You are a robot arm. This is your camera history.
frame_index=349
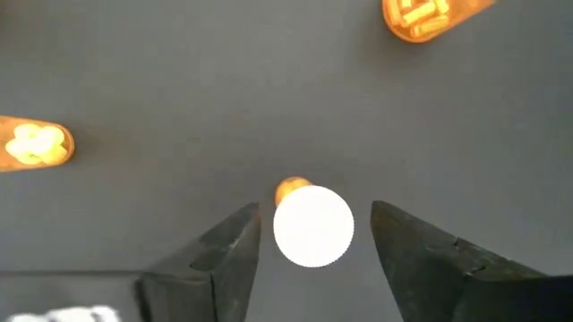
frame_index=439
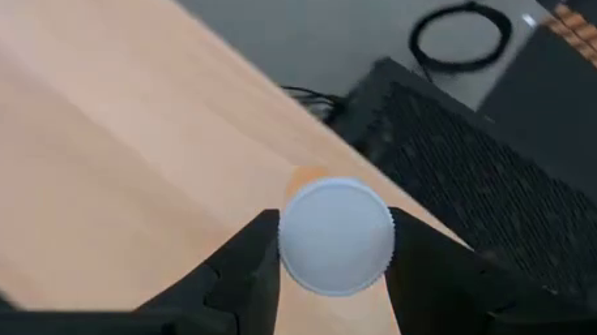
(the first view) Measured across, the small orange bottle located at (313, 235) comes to 0.025 m.
